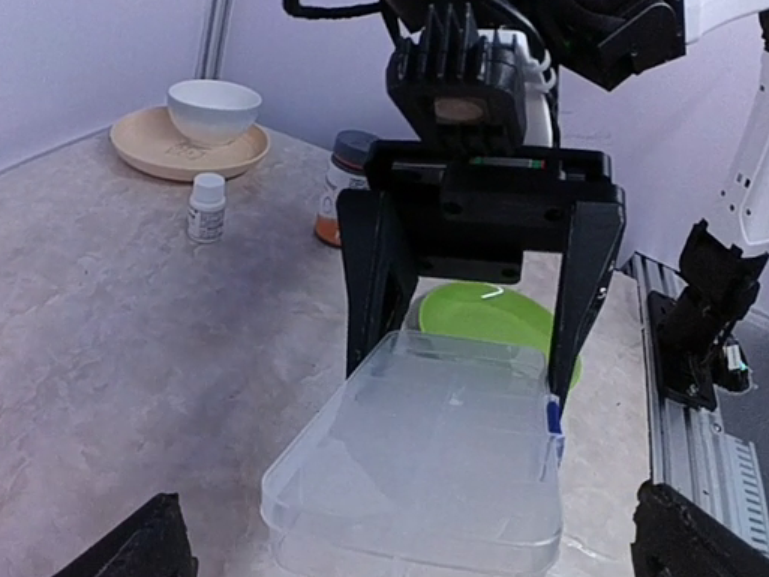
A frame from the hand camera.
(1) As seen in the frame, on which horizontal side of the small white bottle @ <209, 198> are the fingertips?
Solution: right
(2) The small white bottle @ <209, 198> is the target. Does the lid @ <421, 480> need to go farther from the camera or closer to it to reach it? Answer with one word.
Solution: farther
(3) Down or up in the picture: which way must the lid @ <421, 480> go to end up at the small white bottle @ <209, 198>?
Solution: up
